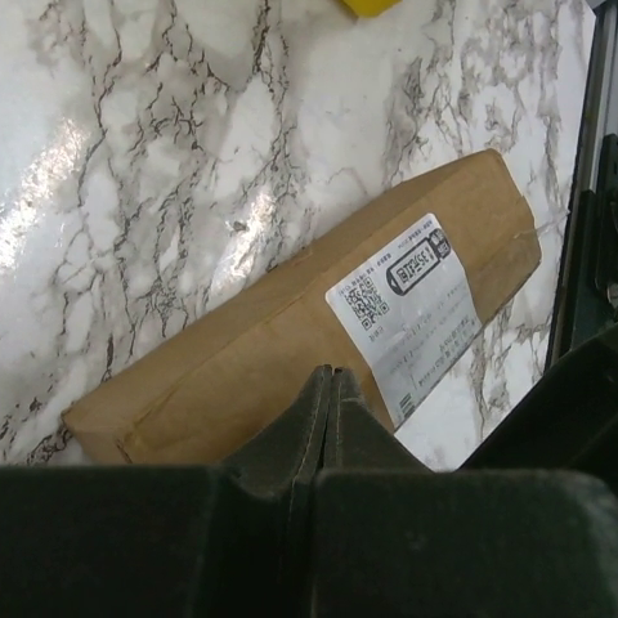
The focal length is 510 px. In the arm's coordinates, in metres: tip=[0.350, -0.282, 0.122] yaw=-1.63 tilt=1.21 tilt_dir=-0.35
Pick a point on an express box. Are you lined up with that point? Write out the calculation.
Express box: at (247, 354)
Spot straight below the gripper: (203, 399)
Gap right in the picture: about -0.018 m (as if seen from straight overhead; perspective puts the point's pixel right of the landing spot)
Gap up in the picture: about 0.008 m
Picture right, in the arm's axes = (cos(yaw), sin(yaw)) = (cos(-1.63), sin(-1.63)) = (-0.059, -0.998)
Picture up, in the arm's axes = (-sin(yaw), cos(yaw)) = (0.998, -0.059)
Move = gap right * picture right + gap up * picture up = -0.018 * (-0.059, -0.998) + 0.008 * (0.998, -0.059) = (0.009, 0.017) m
Goal = tip + move = (0.350, -0.282) + (0.009, 0.017) = (0.359, -0.265) m
Length of the move = sqrt(0.009^2 + 0.017^2) = 0.019 m
Lined up (within 0.02 m)? 0.019 < 0.02, so yes
